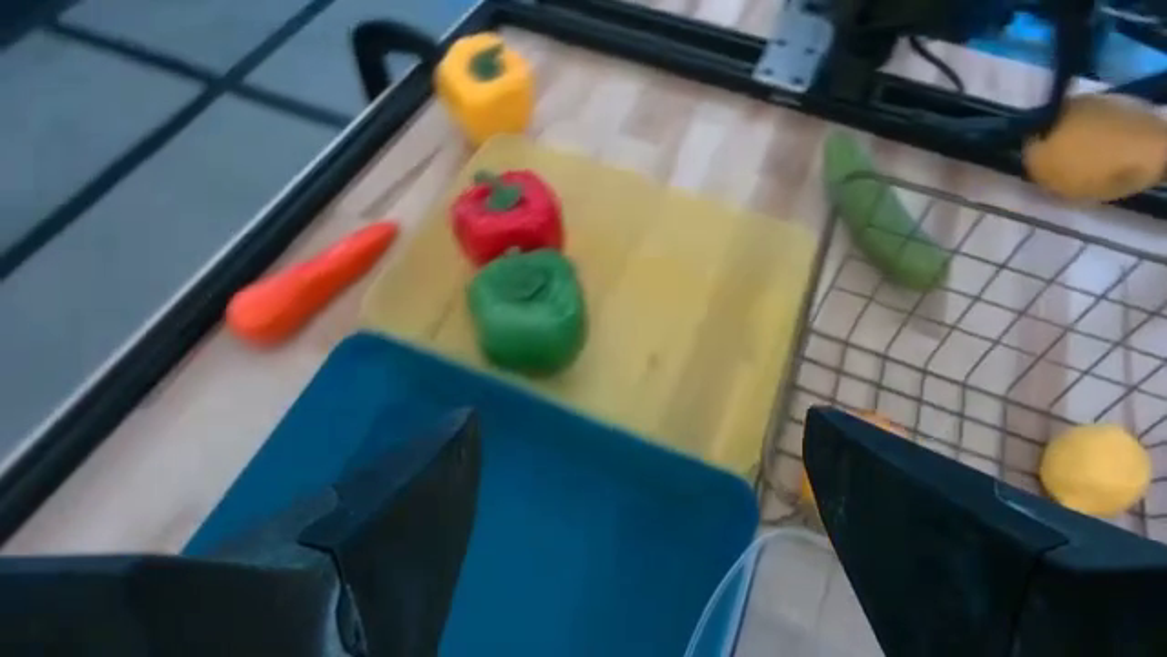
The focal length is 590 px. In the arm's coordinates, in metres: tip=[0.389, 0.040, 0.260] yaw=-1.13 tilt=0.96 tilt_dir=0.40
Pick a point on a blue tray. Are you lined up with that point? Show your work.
Blue tray: pixel (575, 530)
Going straight down, the gripper lands at: (581, 642)
Offset right in the image ~ -0.005 m
Offset up in the image ~ 0.062 m
Image right, in the arm's axes = (cos(yaw), sin(yaw)) = (cos(-1.13), sin(-1.13)) = (0.427, -0.904)
Image up, in the arm's axes = (-sin(yaw), cos(yaw)) = (0.904, 0.427)
Move = offset right * image right + offset up * image up = -0.005 * (0.427, -0.904) + 0.062 * (0.904, 0.427) = (0.054, 0.031) m
Target = tip + move = (0.389, 0.040) + (0.054, 0.031) = (0.443, 0.071) m
Length of the move = sqrt(0.054**2 + 0.031**2) = 0.062 m
Lined up (within 0.02 m)? 0.062 >= 0.02, so no
